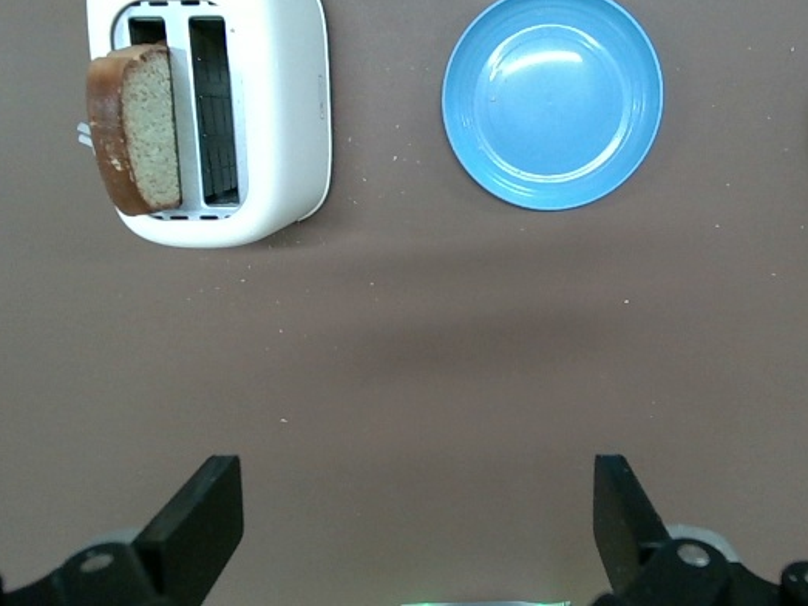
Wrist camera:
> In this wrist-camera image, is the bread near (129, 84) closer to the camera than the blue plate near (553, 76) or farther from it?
Closer
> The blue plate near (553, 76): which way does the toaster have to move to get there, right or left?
Right
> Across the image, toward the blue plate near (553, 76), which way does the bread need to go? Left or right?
Right
